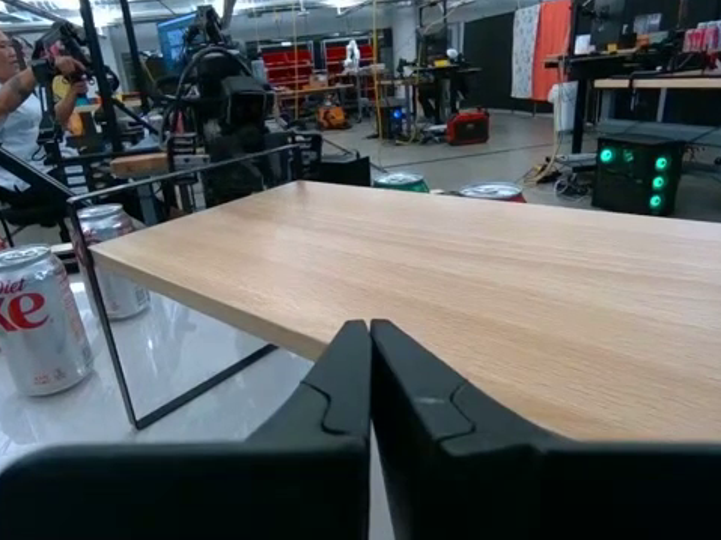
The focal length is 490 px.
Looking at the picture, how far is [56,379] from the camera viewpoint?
16.10 inches

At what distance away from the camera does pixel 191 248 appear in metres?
0.29

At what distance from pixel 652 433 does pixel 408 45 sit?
4710 millimetres

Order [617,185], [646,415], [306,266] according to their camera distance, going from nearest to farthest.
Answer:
1. [646,415]
2. [306,266]
3. [617,185]

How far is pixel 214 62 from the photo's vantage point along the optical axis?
53.3 centimetres

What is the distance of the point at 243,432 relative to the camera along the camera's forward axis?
35.1cm

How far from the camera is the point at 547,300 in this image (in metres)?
0.20

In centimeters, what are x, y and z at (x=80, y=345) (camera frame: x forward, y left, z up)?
(42.7, 25.7, -6.9)

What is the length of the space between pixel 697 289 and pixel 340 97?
455.0cm

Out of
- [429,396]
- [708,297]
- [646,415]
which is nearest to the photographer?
[429,396]

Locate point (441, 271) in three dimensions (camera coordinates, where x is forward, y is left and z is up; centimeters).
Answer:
(22.9, -3.7, -0.1)

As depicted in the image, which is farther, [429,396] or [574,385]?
[574,385]

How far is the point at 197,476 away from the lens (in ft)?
0.12

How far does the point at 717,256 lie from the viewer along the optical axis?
222 millimetres

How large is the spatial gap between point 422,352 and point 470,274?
142 millimetres

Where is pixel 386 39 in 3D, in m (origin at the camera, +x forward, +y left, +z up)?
(4.342, -0.219, 2.044)

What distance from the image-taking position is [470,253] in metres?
0.25

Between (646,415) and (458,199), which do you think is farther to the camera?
(458,199)

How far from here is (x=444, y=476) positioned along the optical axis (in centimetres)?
5.9

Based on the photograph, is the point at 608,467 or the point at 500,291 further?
the point at 500,291

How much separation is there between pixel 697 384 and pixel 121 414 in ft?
1.24

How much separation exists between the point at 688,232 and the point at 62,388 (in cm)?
47.2

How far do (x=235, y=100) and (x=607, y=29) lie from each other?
4.42 meters
